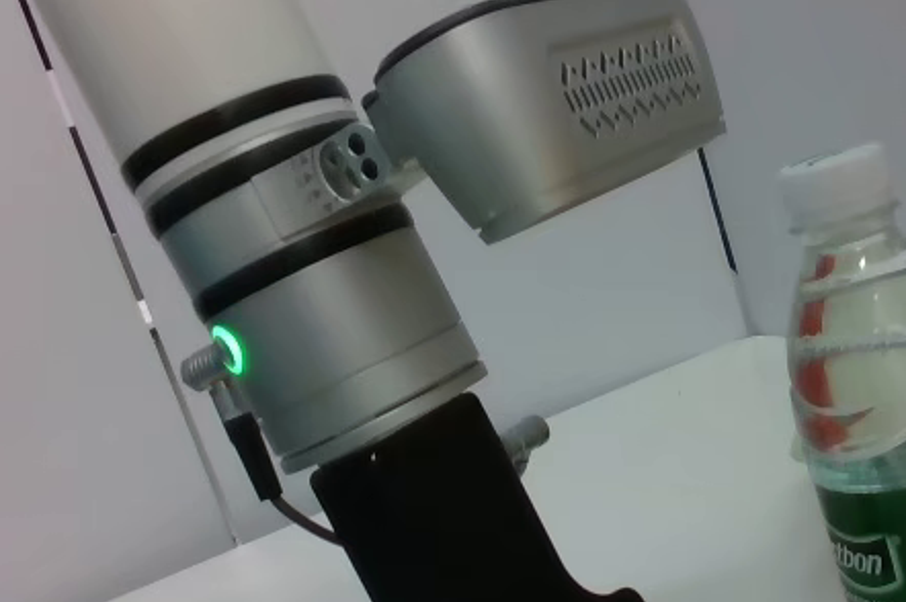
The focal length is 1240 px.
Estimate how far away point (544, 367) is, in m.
0.904
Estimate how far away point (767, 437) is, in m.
0.715
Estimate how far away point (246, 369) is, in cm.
27.2
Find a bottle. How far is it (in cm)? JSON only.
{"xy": [896, 414], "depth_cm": 36.0}
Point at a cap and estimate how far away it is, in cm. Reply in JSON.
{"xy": [845, 185], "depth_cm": 35.5}
